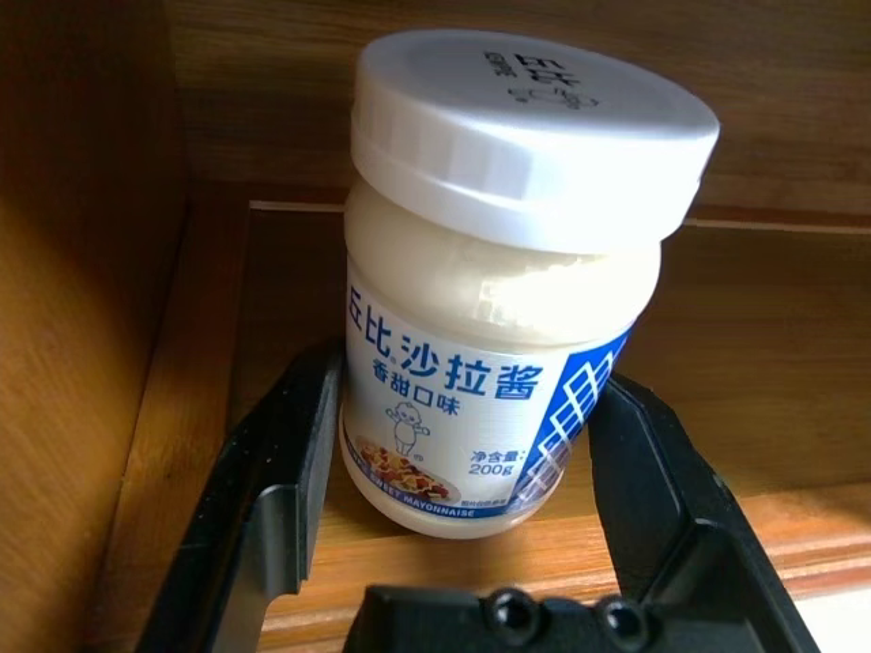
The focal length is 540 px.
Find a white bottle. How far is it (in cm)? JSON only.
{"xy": [531, 166], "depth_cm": 6.0}
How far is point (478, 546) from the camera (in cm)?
11.3
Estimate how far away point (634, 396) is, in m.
0.094
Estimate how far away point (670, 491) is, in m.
0.075
